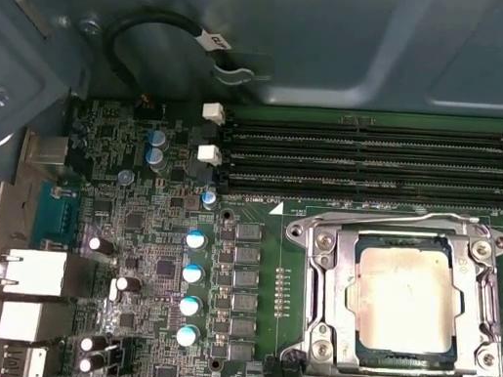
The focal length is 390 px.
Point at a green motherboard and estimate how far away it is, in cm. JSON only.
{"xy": [151, 275], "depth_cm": 17.6}
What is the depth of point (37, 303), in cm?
14.6
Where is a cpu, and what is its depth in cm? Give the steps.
Pixel: (406, 298)
Endpoints: (398, 352), (401, 248)
Apparent span = √((401 − 398)² + (352 − 248)²) = 104 px
True span ≈ 4.4 cm
Depth = focal length × true span / apparent span = 390 × 4.4 / 104 = 16.5 cm
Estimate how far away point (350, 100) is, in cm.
19.0
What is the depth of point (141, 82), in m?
0.179
